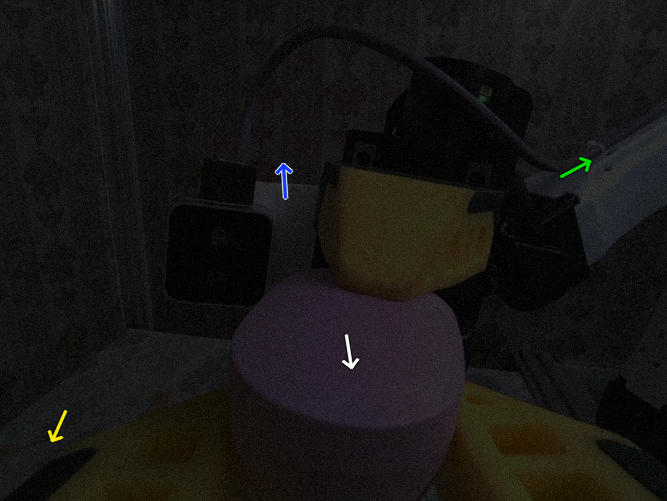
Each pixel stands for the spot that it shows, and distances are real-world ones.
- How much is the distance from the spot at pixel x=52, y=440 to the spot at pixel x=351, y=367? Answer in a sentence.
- It comes to 594 millimeters.
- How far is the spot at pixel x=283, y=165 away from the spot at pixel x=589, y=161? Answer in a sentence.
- That's roughly 504 millimeters.
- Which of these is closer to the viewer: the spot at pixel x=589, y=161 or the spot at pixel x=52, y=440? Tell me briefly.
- Closer: the spot at pixel x=589, y=161
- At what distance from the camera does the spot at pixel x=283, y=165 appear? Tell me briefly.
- 696 millimeters or so.
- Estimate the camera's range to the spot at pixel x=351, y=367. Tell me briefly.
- Depth: 63 millimeters.
